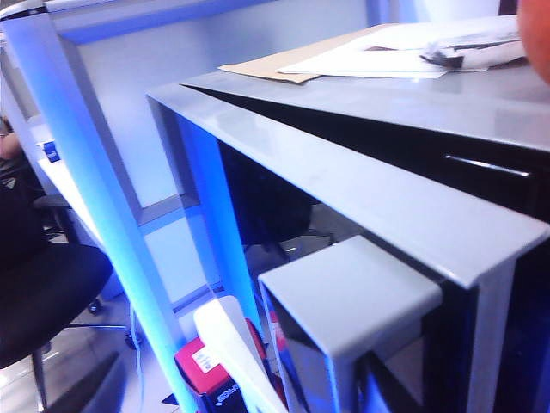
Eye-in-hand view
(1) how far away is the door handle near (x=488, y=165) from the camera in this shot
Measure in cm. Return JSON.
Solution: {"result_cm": 15.3}
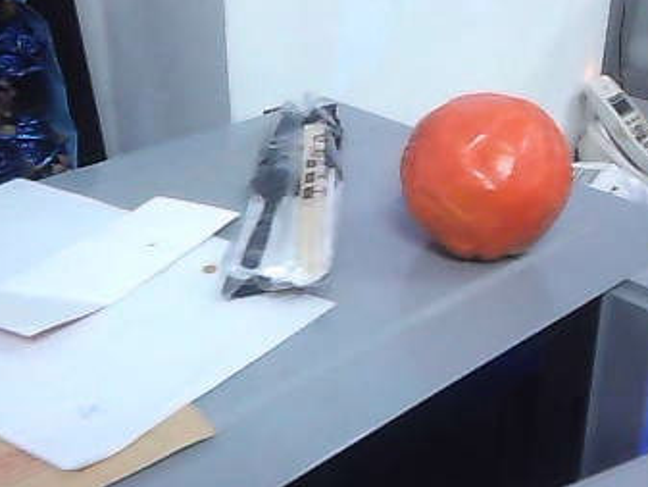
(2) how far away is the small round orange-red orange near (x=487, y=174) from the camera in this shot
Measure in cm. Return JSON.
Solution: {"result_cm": 36.8}
